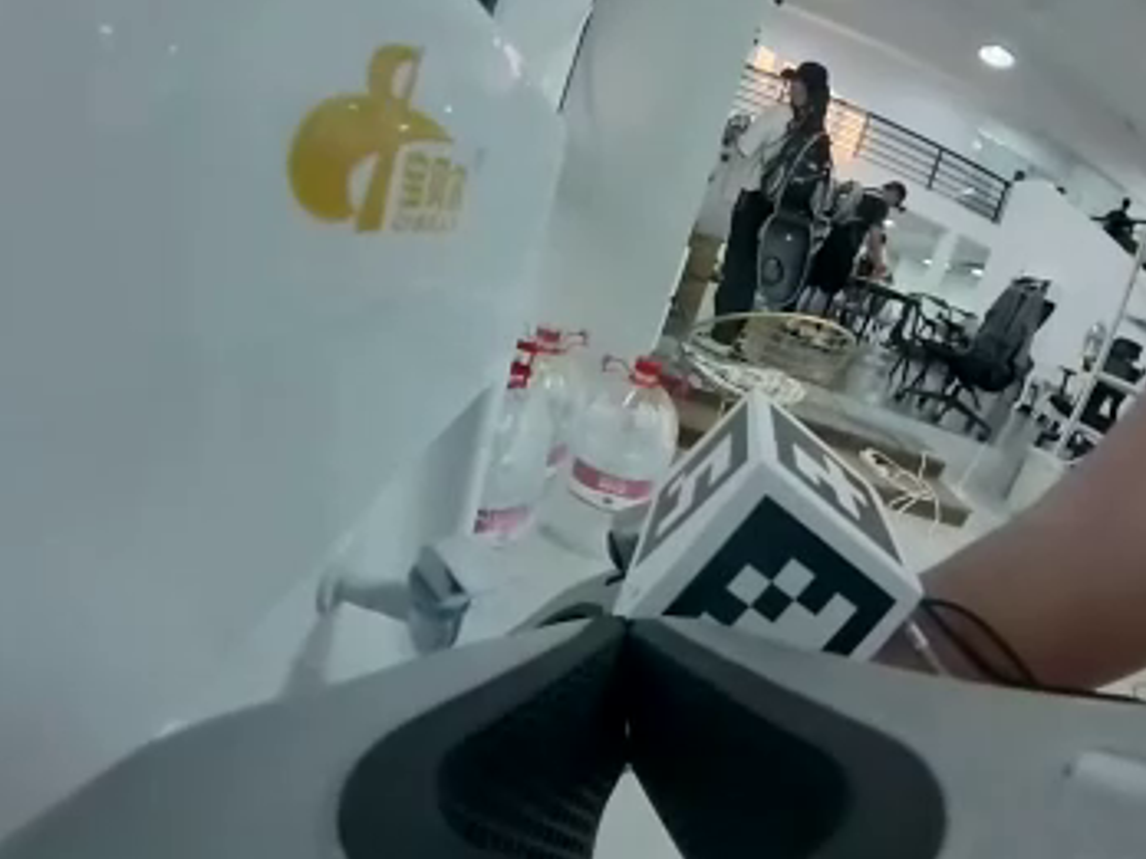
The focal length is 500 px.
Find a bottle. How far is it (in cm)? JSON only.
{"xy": [627, 439], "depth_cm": 123.1}
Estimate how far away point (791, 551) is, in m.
0.117
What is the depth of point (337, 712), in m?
0.061
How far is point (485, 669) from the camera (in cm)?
8.3
